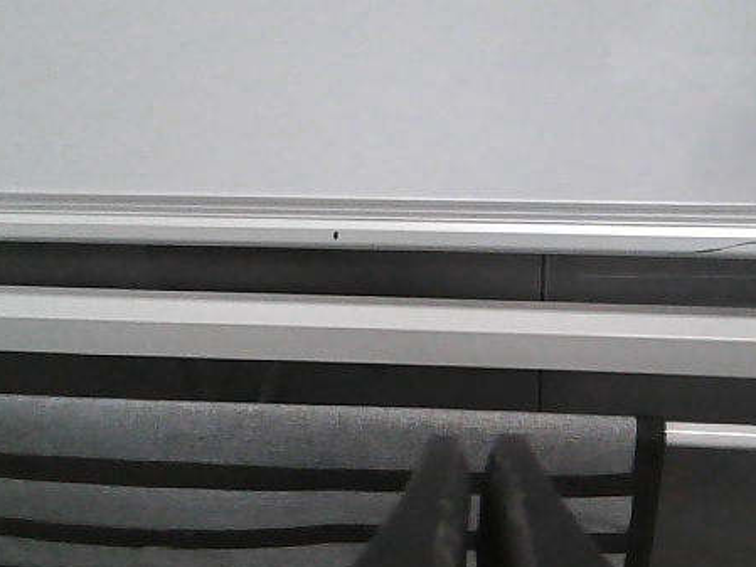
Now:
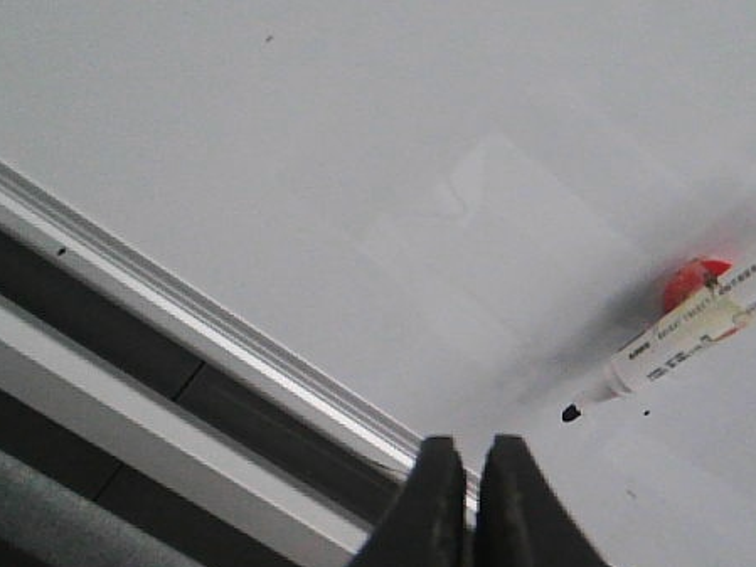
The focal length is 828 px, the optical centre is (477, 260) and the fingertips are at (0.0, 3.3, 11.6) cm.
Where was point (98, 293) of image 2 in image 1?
[398, 250]
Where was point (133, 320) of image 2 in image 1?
[450, 254]
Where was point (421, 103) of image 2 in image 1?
out of view
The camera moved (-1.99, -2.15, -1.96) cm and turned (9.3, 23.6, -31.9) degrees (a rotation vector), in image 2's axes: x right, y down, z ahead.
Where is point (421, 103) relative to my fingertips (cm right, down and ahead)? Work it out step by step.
Same point in image 1: out of view, so can't triangulate
Depth by eye ~ 25.2 cm
Right of the camera = (x - centre x) * depth / focal length = (421 - 477) * 25.2 / 828 = -1.7 cm
Down from the camera = (y - centre y) * depth / focal length = (103 - 260) * 25.2 / 828 = -4.8 cm
Offset = (right, down, depth) - fingertips = (-1.7, -4.8, 25.2) - (0.0, 3.3, 11.6) = (-1.7, -8.1, 13.6) cm
Is that point where the fingertips would close? no
